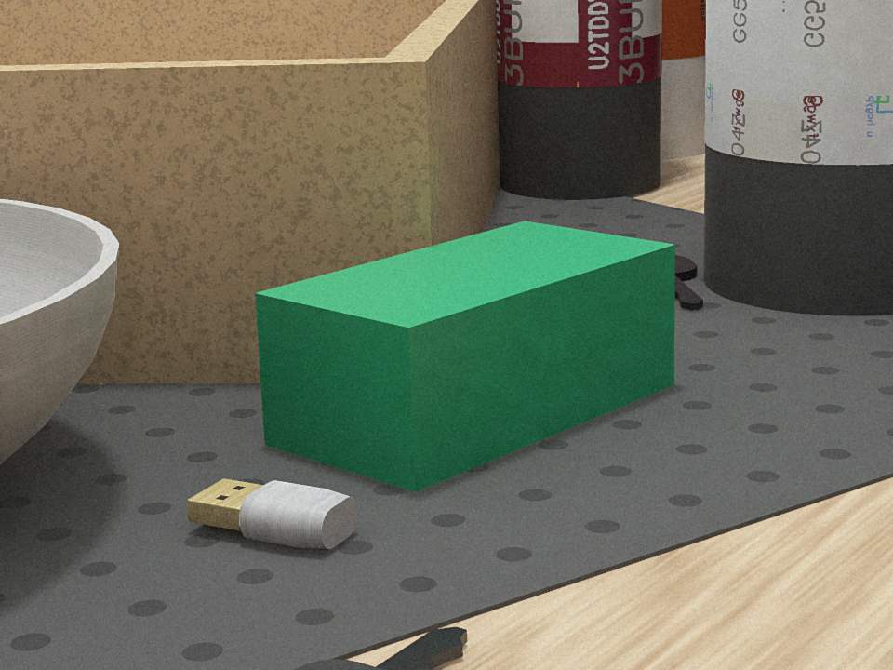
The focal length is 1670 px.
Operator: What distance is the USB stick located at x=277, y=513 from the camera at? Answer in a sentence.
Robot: It's about 298 millimeters away.
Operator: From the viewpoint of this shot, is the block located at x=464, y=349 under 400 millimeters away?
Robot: yes
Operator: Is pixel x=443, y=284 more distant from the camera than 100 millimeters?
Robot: yes
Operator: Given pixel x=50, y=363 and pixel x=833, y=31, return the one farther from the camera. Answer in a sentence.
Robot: Pixel x=833, y=31 lies farther out.
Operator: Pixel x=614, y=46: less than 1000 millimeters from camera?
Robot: yes
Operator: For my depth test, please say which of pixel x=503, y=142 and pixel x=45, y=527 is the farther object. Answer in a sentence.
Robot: Pixel x=503, y=142 is farther.
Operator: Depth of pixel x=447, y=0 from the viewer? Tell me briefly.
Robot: Close to 534 millimeters.
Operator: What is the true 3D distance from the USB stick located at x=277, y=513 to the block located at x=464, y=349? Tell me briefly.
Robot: roughly 54 millimeters
